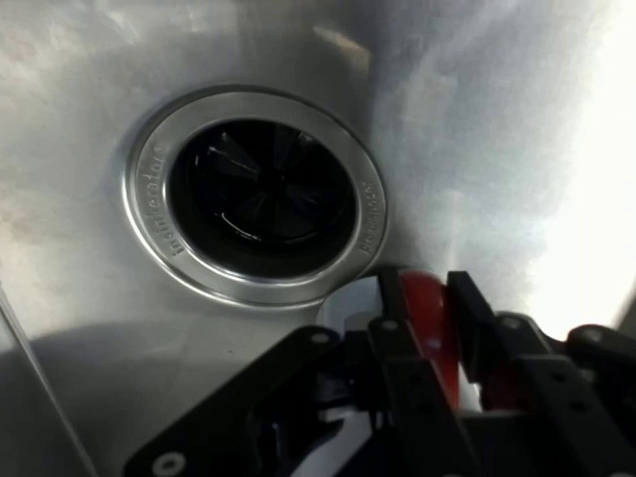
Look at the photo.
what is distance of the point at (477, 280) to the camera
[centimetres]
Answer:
Approx. 23.4cm.
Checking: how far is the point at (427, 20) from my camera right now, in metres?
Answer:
Approx. 0.165m.
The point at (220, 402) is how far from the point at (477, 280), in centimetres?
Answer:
Approx. 16.9cm.
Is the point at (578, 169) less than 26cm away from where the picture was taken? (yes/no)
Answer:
Yes.
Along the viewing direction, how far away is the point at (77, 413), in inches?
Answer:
Approx. 13.0in.
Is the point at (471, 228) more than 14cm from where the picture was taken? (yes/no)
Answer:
Yes.
